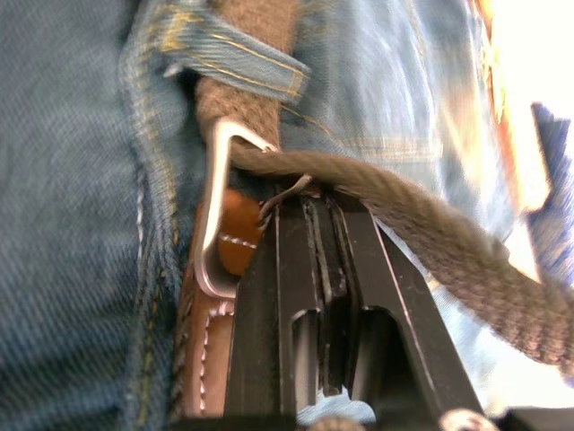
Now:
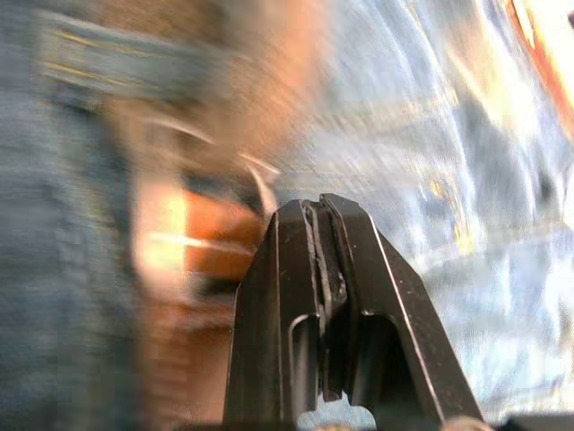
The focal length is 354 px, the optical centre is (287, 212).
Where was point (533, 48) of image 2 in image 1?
[499, 121]
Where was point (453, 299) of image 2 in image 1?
hidden
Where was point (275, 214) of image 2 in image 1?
on the gripper
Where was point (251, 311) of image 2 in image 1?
on the gripper
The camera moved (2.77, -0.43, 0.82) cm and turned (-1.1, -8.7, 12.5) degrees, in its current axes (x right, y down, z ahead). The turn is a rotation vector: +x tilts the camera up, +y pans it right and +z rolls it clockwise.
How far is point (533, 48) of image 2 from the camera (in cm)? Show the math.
Match in image 1: (499, 121)
Lens distortion: small
Corrected for the turn = (499, 121) rotated by (1.1, 8.7, -12.5) degrees = (552, 48)
Disparity in x = 552 - 533 = 19 px
Pixels from centre = 552 - 287 = 265 px
Depth = (focal length * move right - pixels from centre * move ahead) / disparity = (354 * 2.77 - 265 * 0.82) / 19 = (980.58 - 217.3) / 19 = 763.28 / 19 = 40.2 cm
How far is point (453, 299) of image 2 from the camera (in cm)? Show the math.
Match in image 1: hidden, so can't triangulate
Estimated depth ~ 15.7 cm
